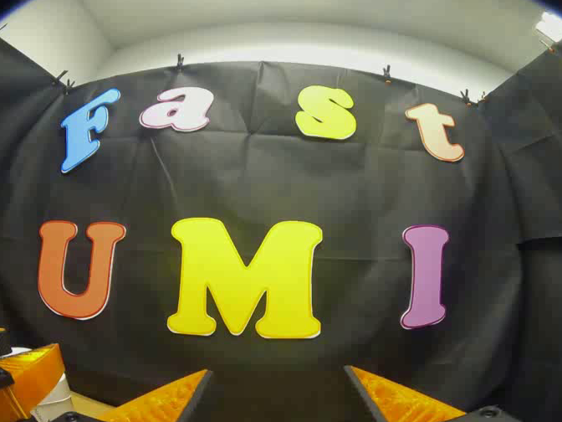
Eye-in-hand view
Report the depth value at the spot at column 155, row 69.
Estimated at 87.8 cm.

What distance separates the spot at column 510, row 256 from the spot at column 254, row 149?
The distance is about 92.0 cm.

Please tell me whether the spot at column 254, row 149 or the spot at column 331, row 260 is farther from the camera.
The spot at column 254, row 149 is further away.

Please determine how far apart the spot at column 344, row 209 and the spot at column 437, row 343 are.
Around 50.4 cm.

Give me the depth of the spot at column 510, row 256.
About 64.9 cm from the camera.

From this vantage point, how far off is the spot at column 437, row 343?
Around 56.6 cm.

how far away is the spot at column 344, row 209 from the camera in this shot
I'd say 68.7 cm.

